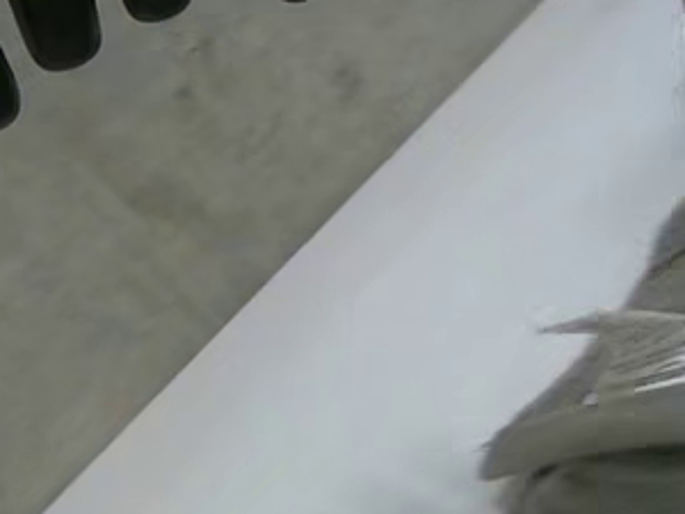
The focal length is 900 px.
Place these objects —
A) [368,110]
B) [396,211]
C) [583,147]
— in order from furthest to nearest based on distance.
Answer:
1. [368,110]
2. [396,211]
3. [583,147]

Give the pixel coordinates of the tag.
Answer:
[638,350]

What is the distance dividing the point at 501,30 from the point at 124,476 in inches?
19.66

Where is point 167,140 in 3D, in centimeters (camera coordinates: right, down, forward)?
(-13.3, -8.8, 68.0)

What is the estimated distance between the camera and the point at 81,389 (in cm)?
65.5

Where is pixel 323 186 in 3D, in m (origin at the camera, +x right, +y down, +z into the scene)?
(-0.016, -0.058, 0.735)

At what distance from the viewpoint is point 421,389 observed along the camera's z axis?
0.397 meters

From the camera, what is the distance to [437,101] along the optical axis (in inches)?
30.62

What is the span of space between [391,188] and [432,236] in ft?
0.481

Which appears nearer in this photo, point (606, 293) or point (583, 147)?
point (606, 293)

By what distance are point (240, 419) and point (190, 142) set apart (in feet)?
0.843

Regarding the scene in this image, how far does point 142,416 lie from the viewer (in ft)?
2.164

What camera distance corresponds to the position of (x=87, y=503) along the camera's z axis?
0.589 meters

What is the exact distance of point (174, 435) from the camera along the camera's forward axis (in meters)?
0.575

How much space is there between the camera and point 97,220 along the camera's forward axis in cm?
65.8

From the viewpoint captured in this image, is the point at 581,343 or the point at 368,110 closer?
the point at 581,343

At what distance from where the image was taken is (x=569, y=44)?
2.128ft

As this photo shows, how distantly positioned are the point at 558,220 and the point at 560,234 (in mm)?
14
